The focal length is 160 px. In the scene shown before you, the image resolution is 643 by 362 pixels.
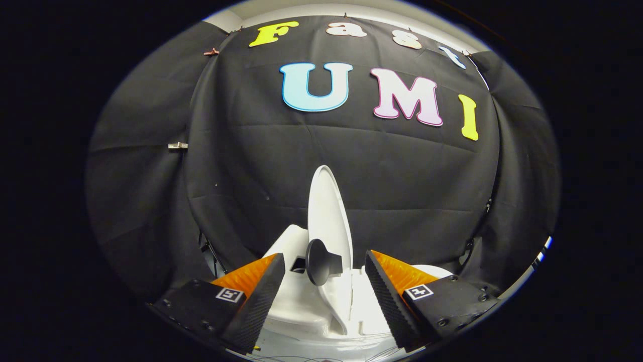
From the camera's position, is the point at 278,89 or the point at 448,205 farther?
the point at 448,205

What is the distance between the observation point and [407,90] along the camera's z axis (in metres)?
0.565

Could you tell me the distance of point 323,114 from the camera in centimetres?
60.8

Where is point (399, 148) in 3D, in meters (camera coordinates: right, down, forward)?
(0.313, -0.191, 0.633)

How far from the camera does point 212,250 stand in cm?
75.3

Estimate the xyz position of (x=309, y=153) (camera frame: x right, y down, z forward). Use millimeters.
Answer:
(-67, -159, 645)

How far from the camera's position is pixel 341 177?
0.665 meters

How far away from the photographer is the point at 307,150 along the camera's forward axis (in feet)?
2.105

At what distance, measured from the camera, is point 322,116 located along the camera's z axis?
0.611 m

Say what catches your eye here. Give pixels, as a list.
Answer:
- white toilet (296,301)
- pale ceiling strip (301,9)
- black round knob (319,262)

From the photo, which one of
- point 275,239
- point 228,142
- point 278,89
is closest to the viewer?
point 278,89

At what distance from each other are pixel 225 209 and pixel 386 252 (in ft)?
2.825

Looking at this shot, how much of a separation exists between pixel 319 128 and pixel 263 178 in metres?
0.333

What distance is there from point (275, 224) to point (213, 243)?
0.470 metres

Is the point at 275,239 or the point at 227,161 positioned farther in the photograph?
the point at 275,239

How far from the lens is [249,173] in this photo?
667 mm

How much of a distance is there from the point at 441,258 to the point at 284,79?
1440mm

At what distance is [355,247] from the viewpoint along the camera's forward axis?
742 mm
